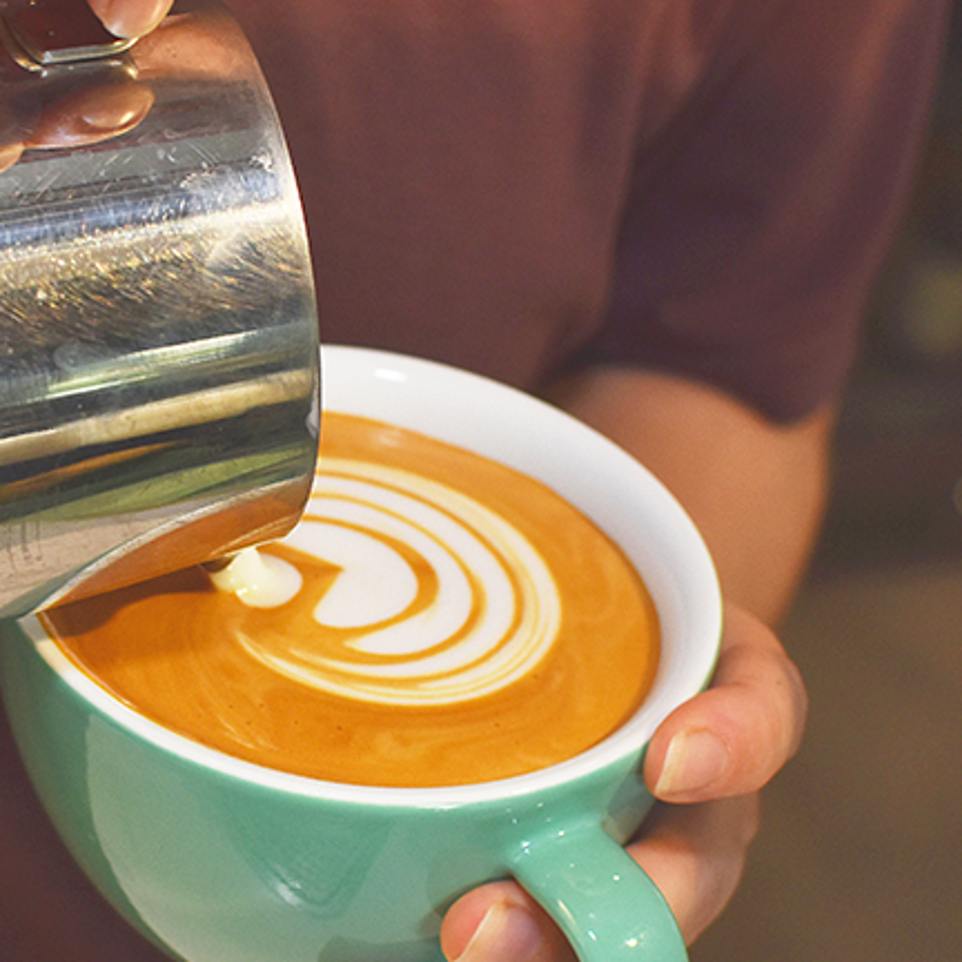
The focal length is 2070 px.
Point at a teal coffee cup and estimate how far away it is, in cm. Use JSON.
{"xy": [397, 847], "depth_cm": 29.6}
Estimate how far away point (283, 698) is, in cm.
33.5
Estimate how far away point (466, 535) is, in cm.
38.1
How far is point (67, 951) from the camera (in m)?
0.42
